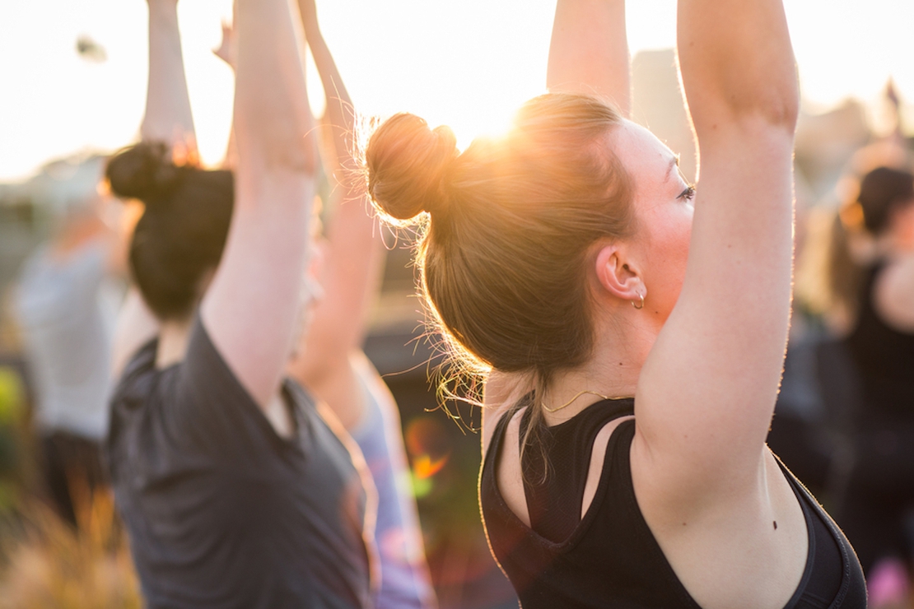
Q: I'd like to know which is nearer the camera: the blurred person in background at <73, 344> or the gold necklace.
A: The gold necklace
